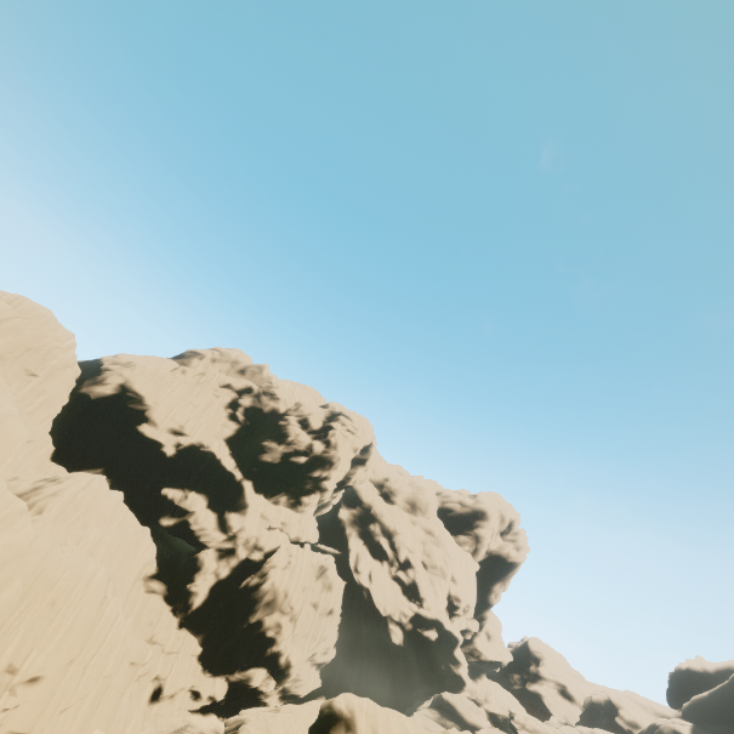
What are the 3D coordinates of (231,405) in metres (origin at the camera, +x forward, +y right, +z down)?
(58.01, -20.33, 6.07)

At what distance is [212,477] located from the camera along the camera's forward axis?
48674 mm

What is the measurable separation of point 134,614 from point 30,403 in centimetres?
2365

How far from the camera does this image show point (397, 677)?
167ft

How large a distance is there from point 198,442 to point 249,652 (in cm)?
2450

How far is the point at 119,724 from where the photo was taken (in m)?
28.2

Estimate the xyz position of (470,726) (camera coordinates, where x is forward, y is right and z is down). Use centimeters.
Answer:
(7463, 2024, 7080)

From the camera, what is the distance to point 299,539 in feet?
157

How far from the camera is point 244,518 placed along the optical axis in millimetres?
45454

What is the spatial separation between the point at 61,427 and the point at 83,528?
18.0 meters

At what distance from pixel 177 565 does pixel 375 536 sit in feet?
111

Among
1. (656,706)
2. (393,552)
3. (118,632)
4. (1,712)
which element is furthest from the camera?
(656,706)

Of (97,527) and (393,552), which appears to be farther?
(393,552)

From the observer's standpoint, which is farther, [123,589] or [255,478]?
[255,478]

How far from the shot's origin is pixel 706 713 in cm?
6212

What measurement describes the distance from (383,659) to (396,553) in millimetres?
14801

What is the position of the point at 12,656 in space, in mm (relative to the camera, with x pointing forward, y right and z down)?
(20632, -19104, 15729)

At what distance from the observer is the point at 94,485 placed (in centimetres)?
3463

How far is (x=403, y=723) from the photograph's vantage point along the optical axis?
22.3m

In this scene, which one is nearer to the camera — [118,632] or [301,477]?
[118,632]

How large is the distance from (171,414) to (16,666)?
3143 cm

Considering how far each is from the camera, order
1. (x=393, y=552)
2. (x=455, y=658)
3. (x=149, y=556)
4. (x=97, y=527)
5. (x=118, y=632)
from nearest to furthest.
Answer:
(x=118, y=632), (x=97, y=527), (x=149, y=556), (x=455, y=658), (x=393, y=552)

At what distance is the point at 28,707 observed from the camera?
68.9ft
